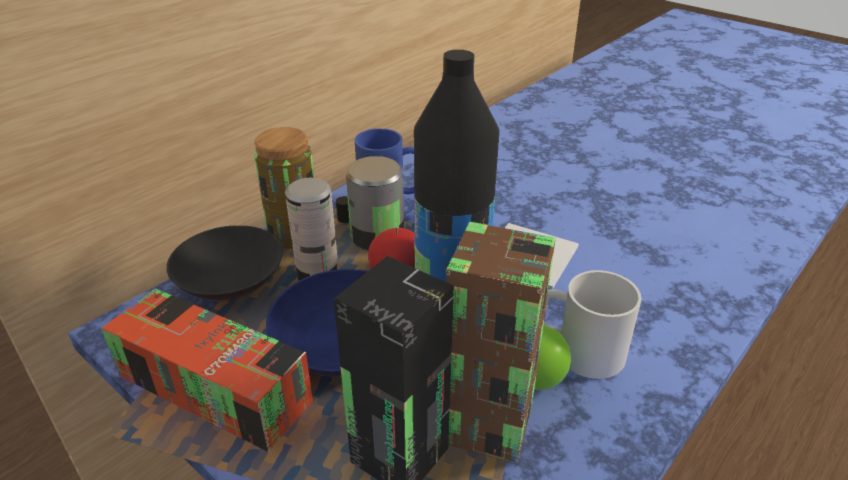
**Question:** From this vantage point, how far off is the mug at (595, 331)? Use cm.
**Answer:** 68.4

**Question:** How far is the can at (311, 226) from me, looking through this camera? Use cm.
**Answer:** 78.3

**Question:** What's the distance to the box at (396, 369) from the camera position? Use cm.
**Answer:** 51.1

